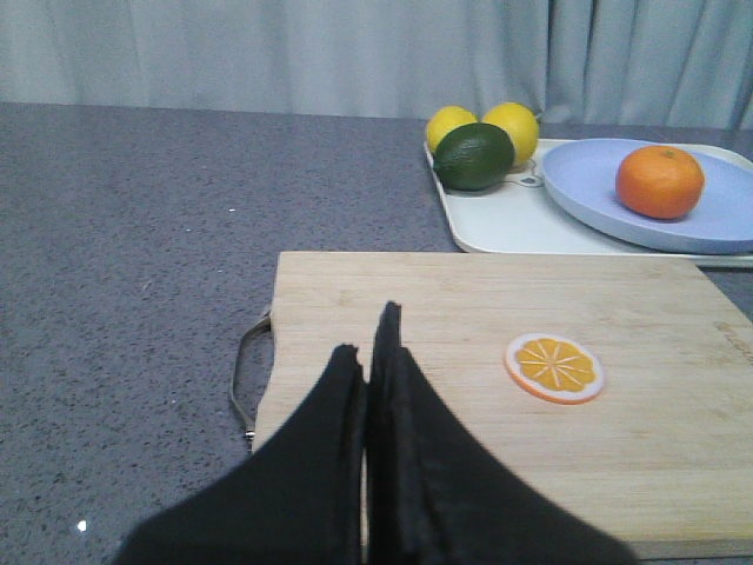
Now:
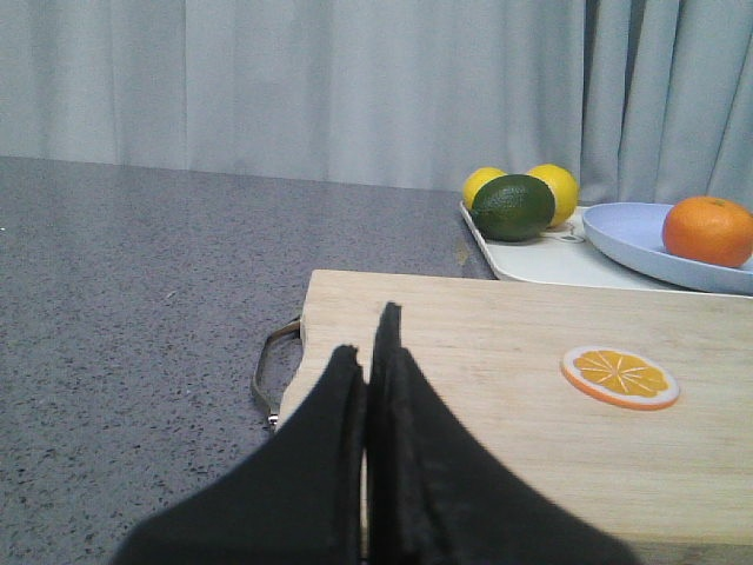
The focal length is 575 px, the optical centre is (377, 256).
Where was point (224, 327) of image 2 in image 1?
[200, 323]
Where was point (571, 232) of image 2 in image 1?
[532, 172]
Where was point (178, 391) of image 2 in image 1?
[164, 401]
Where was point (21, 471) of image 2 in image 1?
[38, 498]
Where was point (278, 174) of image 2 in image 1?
[241, 107]
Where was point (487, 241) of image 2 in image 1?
[449, 193]
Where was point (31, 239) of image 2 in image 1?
[0, 218]
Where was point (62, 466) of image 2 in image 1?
[72, 491]
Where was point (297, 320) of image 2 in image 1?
[267, 316]
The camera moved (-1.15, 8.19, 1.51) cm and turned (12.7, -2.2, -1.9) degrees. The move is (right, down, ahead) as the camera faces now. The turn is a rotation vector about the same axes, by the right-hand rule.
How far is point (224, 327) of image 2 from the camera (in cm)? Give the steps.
Match in image 1: (200, 323)
Lens distortion: small
Without the rotation = (200, 323) rotated by (-12.7, 2.2, 1.9) degrees = (211, 450)
Disparity in y = 450 - 327 = 123 px
Pixels from centre = 450 - 256 = 194 px
Depth = (focal length · move down - pixels from centre · move ahead) / disparity = (575 · 8.19 - 194 · 1.51) / 123 = (4709.25 - 292.94) / 123 = 4416.31 / 123 = 35.9 cm
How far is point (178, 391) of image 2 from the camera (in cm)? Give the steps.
Match in image 1: (164, 401)
Lens distortion: small
Without the rotation = (164, 401) rotated by (-12.7, 2.2, 1.9) degrees = (165, 536)
Disparity in y = 536 - 391 = 145 px
Pixels from centre = 536 - 256 = 280 px
Depth = (focal length · move down - pixels from centre · move ahead) / disparity = (575 · 8.19 - 280 · 1.51) / 145 = (4709.25 - 422.8) / 145 = 4286.45 / 145 = 29.6 cm
